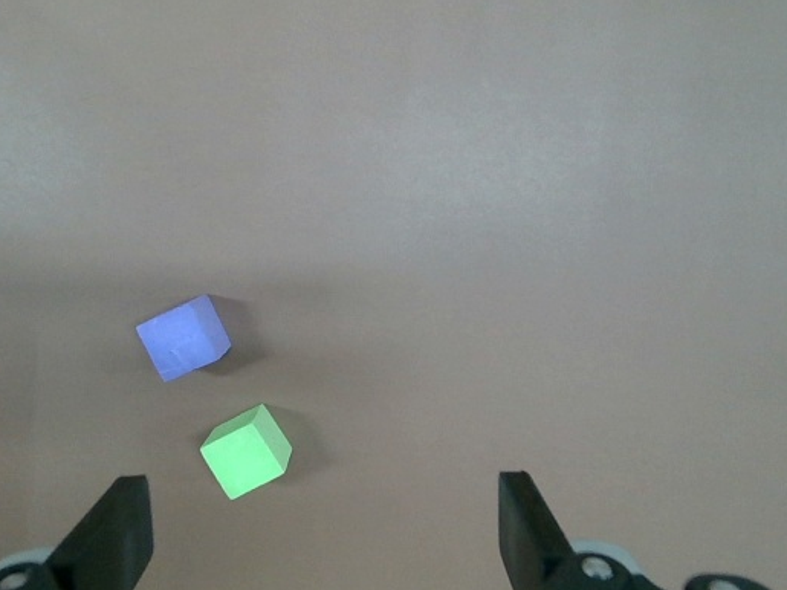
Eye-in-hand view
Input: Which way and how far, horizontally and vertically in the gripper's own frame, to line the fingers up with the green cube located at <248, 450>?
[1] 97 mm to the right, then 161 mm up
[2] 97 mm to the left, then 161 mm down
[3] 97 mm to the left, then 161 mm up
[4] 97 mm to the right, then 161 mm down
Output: 2
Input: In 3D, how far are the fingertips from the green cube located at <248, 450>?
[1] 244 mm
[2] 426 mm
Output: 2
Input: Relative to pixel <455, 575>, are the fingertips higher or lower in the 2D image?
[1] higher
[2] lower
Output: 1
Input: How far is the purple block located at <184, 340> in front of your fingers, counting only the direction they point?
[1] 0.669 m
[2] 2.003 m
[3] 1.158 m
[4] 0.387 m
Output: 4
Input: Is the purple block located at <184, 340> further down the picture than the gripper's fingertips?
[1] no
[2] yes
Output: 1
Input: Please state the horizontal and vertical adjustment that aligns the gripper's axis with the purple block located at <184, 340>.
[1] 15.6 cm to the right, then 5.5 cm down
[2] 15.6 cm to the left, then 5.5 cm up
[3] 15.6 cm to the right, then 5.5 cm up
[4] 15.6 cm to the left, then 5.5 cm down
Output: 4
